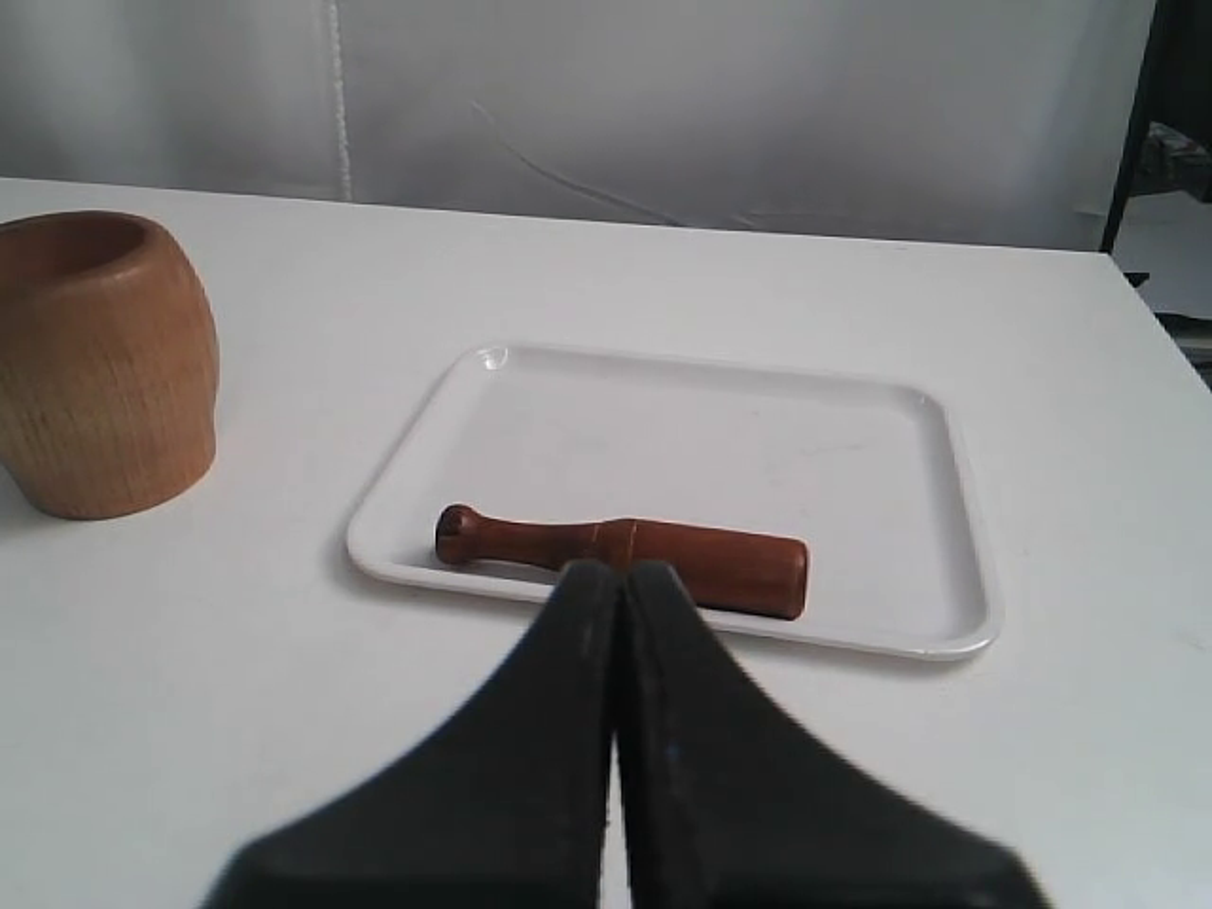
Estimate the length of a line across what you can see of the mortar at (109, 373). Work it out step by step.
Actual span ~ 13.2 cm
Opposite edges: (109, 213), (109, 517)
Apparent span = 517 - 213 = 304 px
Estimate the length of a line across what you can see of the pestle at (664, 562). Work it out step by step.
Actual span ~ 14.9 cm
Opposite edges: (435, 532), (807, 581)
Apparent span = sqrt((807 - 435)**2 + (581 - 532)**2) = 375 px
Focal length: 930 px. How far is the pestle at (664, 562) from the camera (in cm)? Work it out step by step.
Distance from the camera = focal length * actual span / apparent span = 930 * 14.9 / 375 = 37.0 cm
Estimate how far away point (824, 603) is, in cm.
38.0
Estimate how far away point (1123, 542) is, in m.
0.42
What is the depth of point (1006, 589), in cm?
39.1
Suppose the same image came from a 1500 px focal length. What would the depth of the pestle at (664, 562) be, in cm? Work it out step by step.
Distance from the camera = focal length * actual span / apparent span = 1500 * 14.9 / 375 = 59.6 cm
